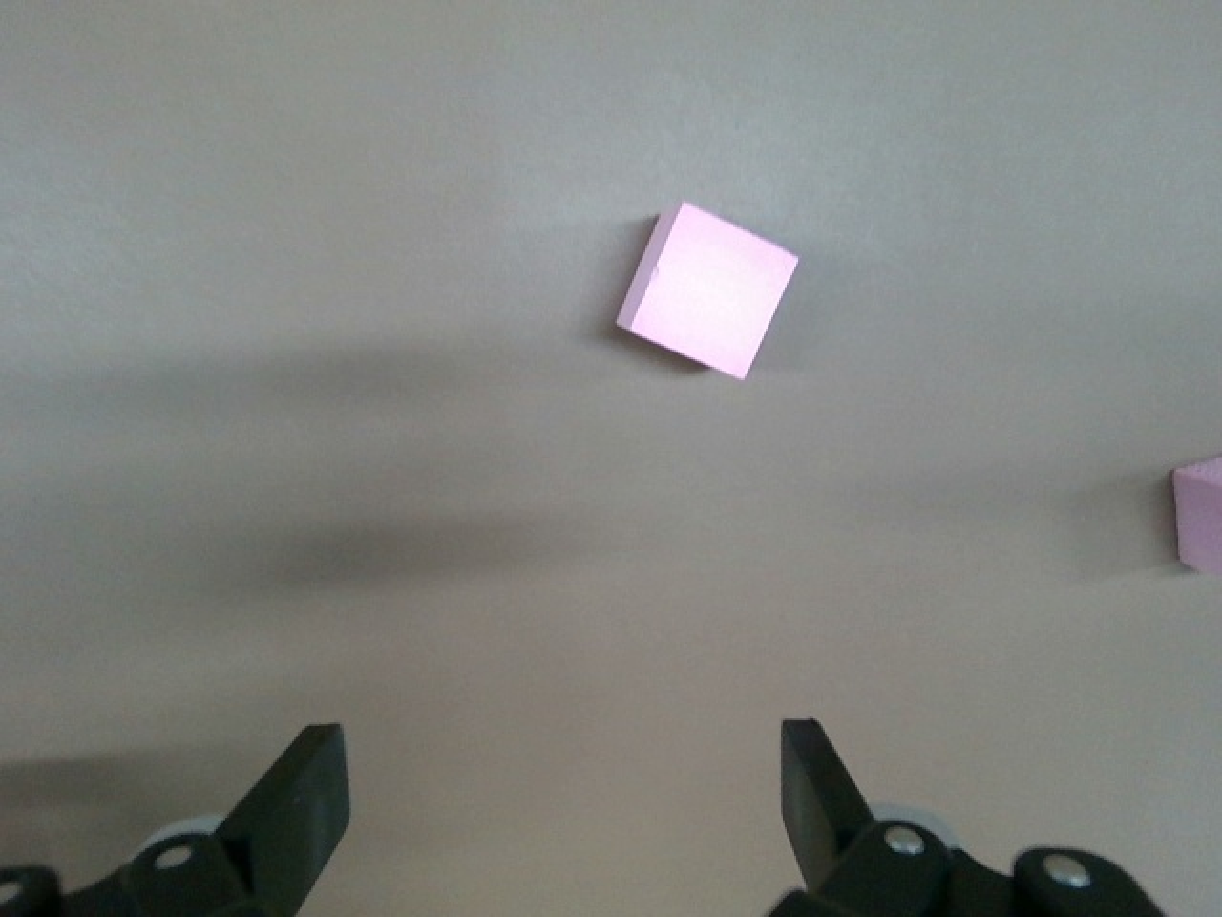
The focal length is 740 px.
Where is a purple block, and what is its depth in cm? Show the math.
Position in the image: (711, 281)
Endpoints: (678, 351), (734, 226)
Span in pixels = sqrt((734 - 678)^2 + (351 - 226)^2) = 137 px
Physical span ≈ 6.0 cm
Distance from the camera = focal length * physical span / span in pixels = 740 * 6.0 / 137 = 32.4 cm
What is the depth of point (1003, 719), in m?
0.470
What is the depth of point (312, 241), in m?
0.364
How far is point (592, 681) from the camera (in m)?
0.435
